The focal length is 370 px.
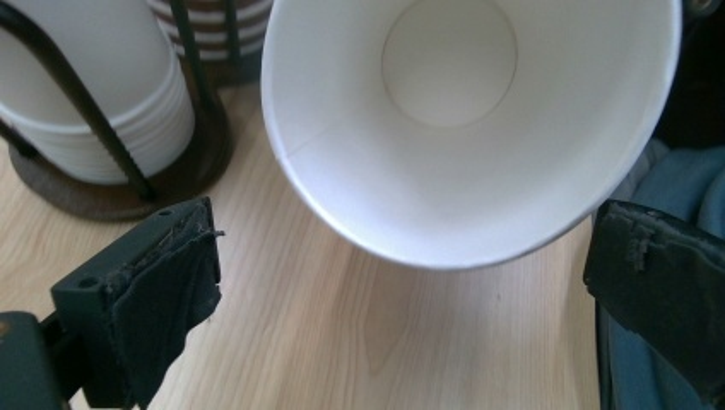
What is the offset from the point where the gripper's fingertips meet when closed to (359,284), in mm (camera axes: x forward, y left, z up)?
(90, 11, -37)

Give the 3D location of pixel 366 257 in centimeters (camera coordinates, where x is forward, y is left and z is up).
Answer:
(21.0, -0.3, -3.0)

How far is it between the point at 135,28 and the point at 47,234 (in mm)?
116

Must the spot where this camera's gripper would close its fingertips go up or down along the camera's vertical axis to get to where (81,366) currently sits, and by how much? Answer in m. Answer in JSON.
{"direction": "down", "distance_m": 0.019}

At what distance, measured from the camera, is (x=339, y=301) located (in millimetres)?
196

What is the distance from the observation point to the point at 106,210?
184 mm

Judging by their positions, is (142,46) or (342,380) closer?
(142,46)

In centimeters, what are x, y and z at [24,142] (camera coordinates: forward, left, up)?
(18.1, 16.5, 3.0)

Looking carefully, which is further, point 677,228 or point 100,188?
point 100,188

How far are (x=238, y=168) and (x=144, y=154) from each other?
52 millimetres

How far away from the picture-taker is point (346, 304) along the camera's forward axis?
19.6 cm

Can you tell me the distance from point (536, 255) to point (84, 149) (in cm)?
24.8

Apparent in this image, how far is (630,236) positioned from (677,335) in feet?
0.060

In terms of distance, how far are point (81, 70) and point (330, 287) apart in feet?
0.467

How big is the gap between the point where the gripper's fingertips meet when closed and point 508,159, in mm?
41

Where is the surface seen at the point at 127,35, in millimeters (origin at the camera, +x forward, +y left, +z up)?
(139, 89, 64)

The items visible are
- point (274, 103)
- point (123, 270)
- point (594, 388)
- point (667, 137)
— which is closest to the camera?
point (123, 270)

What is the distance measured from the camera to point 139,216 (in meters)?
0.189

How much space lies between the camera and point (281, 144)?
0.101 m

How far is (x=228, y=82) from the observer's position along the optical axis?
23.8 cm

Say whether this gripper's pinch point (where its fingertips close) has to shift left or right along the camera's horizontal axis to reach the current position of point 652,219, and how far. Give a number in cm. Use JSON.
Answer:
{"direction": "right", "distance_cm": 4.3}

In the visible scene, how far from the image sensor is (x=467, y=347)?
19.8cm

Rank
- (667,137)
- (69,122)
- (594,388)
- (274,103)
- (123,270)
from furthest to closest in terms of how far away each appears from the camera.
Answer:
(667,137)
(594,388)
(69,122)
(274,103)
(123,270)

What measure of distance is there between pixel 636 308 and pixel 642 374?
16.1 cm

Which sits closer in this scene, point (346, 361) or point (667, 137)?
point (346, 361)

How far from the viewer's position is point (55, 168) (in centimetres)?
18.6

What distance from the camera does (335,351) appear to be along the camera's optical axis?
185 millimetres
